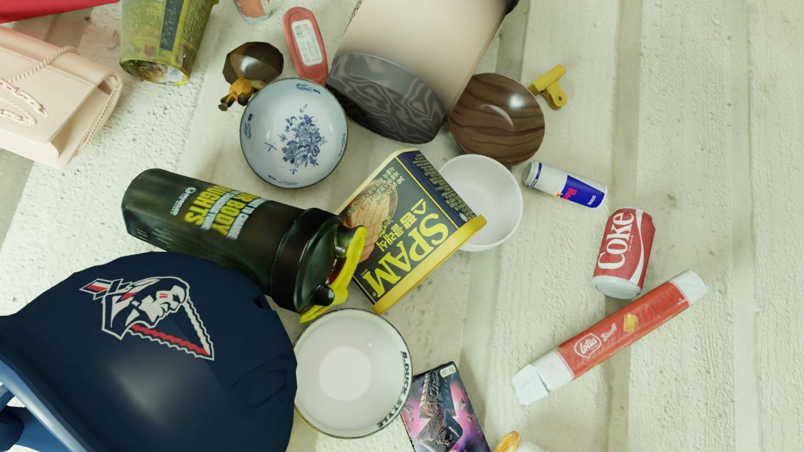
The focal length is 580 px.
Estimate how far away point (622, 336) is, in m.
0.59
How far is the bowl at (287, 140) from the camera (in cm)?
61.3
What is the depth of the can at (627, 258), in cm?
65.8
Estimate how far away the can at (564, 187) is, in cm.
67.8
